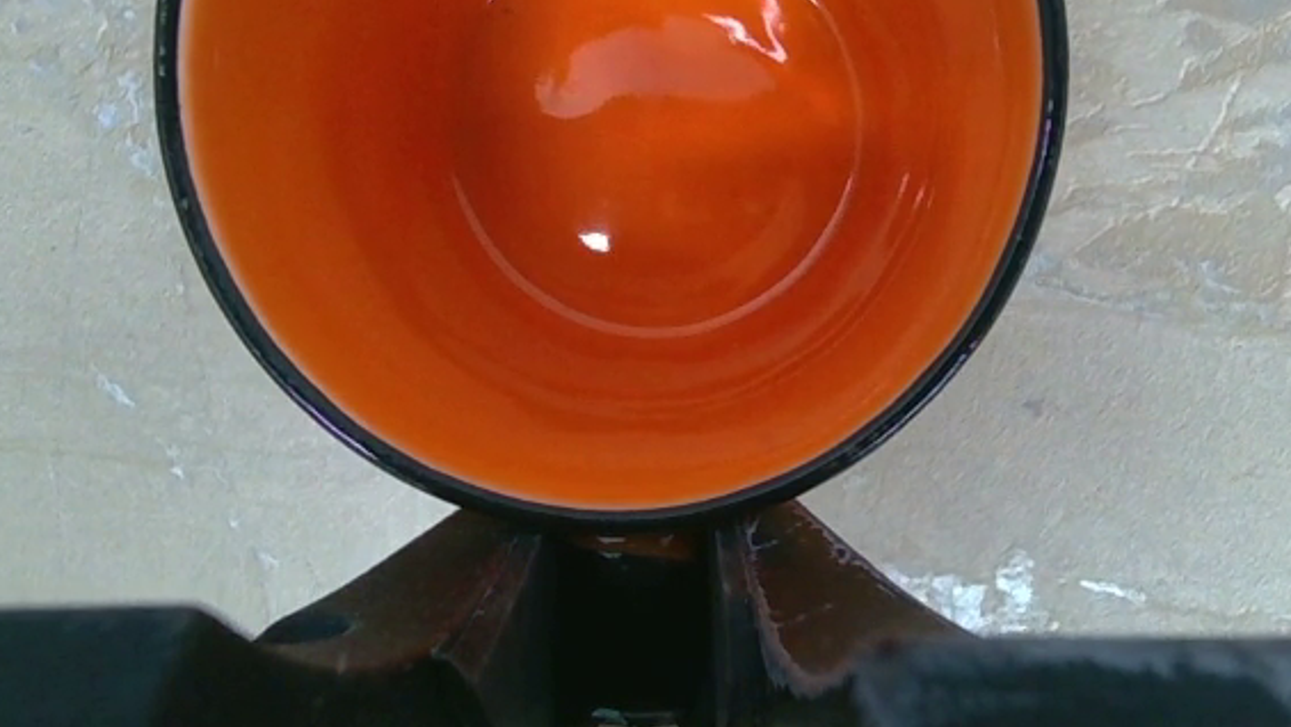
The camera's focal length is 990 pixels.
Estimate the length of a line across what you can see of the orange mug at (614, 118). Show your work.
Actual size ≈ 8.7 cm
Opposite edges: (161, 118), (1061, 118)
Apparent size = 1061 - 161 = 900 px
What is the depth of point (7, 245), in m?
0.188
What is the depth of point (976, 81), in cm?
10.4
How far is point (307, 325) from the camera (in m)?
0.100
